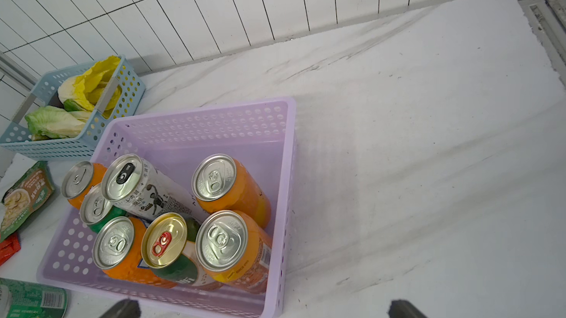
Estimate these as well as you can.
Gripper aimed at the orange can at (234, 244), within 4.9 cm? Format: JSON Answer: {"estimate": false}
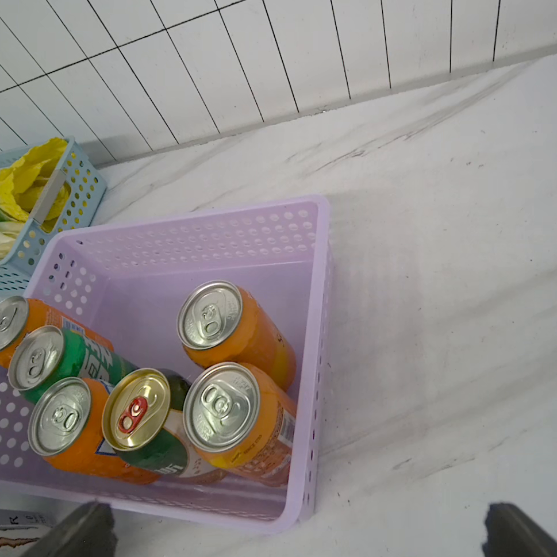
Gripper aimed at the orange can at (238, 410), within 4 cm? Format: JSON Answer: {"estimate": false}
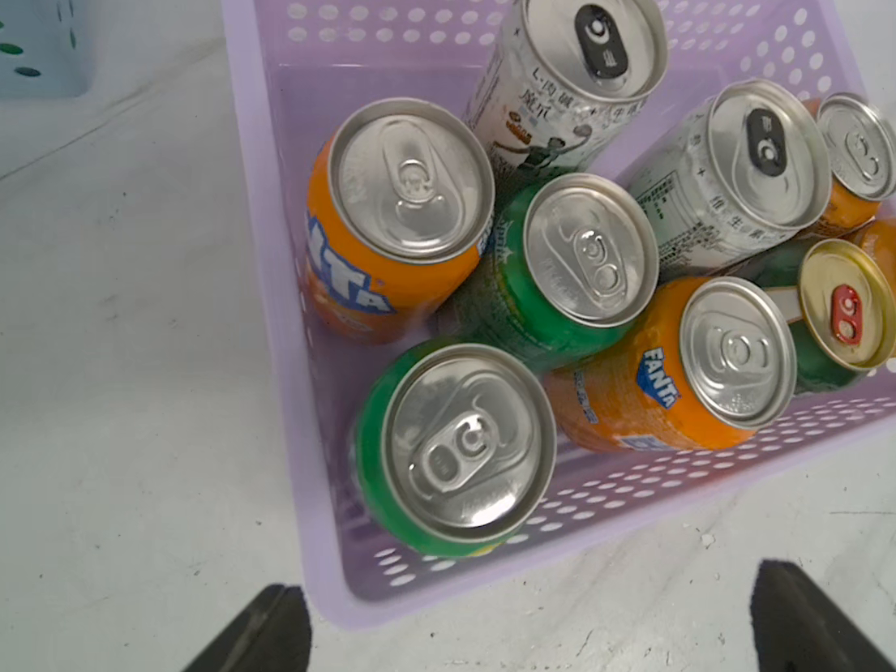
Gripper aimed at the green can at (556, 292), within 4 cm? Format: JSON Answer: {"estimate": true}
